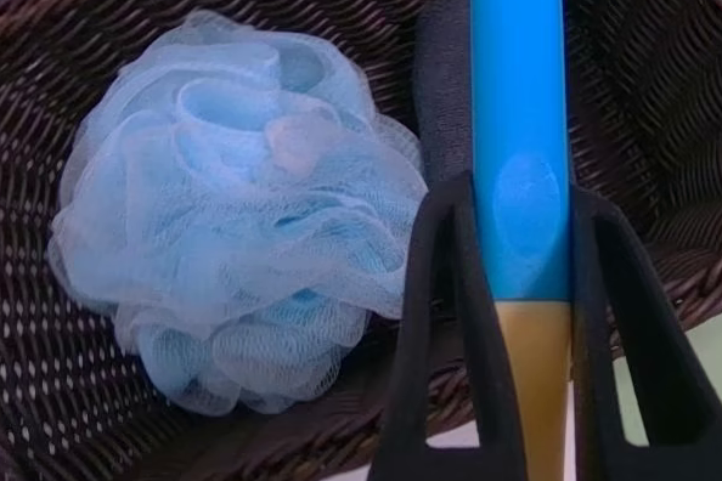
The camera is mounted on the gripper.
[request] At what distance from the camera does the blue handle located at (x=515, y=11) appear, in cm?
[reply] The z-distance from the camera to the blue handle located at (x=515, y=11) is 11.3 centimeters.
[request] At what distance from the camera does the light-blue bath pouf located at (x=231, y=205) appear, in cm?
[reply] The z-distance from the camera to the light-blue bath pouf located at (x=231, y=205) is 24.0 centimeters.
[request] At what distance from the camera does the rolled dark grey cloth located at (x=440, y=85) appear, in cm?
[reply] The z-distance from the camera to the rolled dark grey cloth located at (x=440, y=85) is 30.8 centimeters.
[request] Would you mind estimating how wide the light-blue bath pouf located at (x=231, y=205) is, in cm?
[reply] To fit around the light-blue bath pouf located at (x=231, y=205), the fingers should spread 12.1 centimeters.
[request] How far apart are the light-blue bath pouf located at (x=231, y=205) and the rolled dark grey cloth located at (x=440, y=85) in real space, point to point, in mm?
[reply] As the crow flies, the light-blue bath pouf located at (x=231, y=205) to the rolled dark grey cloth located at (x=440, y=85) is 104 millimeters.
